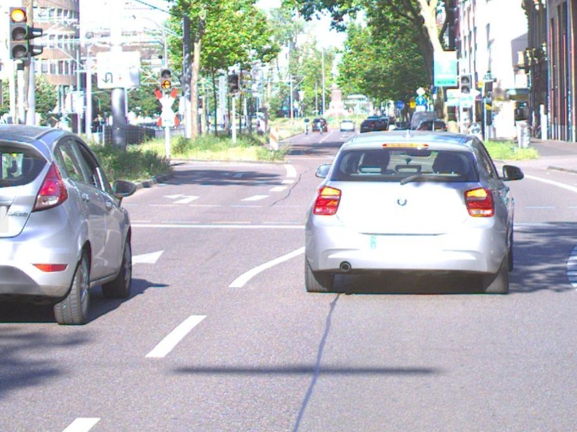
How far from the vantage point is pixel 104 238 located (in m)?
16.3

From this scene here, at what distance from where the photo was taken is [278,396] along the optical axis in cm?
1260

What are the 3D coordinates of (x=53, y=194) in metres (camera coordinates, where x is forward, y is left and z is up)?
(15.81, 1.64, 0.15)

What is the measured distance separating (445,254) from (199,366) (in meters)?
5.39

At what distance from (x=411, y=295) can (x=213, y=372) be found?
20.4 ft

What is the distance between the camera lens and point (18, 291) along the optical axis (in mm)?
15655

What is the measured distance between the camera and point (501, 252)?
18.8m

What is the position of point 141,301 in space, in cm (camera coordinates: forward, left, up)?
(1868, 121, -70)

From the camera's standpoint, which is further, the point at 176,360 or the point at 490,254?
the point at 490,254

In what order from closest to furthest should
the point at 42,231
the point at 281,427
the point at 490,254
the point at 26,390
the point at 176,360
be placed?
1. the point at 281,427
2. the point at 26,390
3. the point at 176,360
4. the point at 42,231
5. the point at 490,254

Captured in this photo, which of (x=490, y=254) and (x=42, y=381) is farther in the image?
(x=490, y=254)

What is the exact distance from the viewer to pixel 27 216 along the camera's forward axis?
15636 mm

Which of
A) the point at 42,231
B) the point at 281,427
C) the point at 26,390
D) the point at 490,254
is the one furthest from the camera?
the point at 490,254

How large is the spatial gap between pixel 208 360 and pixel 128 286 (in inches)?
168

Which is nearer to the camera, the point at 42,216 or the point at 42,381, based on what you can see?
the point at 42,381

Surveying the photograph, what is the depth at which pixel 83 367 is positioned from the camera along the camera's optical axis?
1390cm

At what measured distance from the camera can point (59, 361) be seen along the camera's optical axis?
14.2m

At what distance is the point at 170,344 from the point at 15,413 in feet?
11.1

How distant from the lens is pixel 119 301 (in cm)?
1857

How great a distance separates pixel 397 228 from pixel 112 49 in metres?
40.6

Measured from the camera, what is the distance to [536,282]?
21.1 m

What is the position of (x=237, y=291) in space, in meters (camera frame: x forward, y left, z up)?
(19.70, 0.44, -0.65)

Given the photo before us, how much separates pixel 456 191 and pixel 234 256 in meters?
5.69
